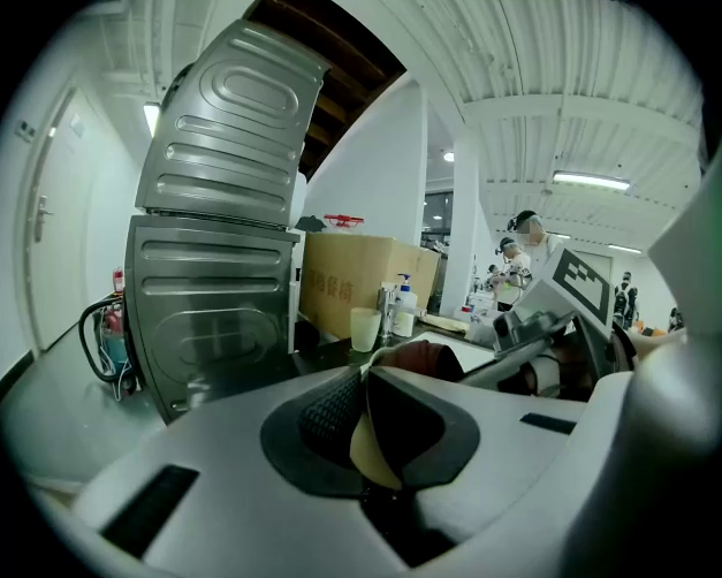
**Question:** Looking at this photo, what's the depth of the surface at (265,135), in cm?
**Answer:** approx. 40.8 centimetres

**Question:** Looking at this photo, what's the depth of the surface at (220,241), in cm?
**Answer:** approx. 41.0 centimetres

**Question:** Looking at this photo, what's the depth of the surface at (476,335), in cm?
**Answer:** approx. 61.7 centimetres

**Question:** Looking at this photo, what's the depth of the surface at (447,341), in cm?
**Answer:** approx. 56.9 centimetres

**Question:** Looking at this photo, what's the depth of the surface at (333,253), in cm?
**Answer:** approx. 74.8 centimetres

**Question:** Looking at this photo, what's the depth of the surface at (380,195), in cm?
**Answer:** approx. 127.3 centimetres

